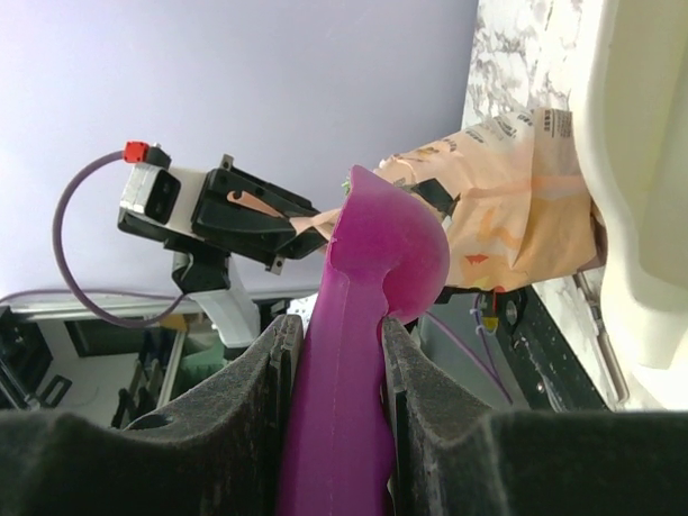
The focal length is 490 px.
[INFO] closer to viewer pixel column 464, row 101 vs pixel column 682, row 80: Pixel column 682, row 80.
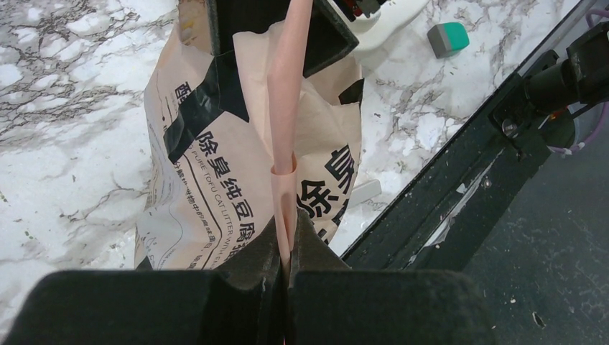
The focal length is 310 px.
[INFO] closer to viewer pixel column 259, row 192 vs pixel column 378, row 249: Pixel column 259, row 192.
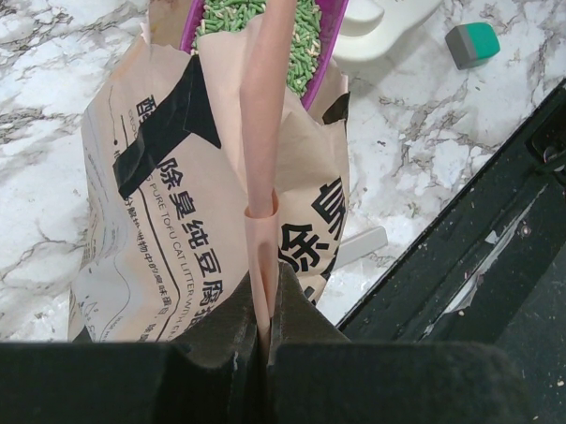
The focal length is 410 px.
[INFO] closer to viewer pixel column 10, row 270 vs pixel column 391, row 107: Pixel column 10, row 270.
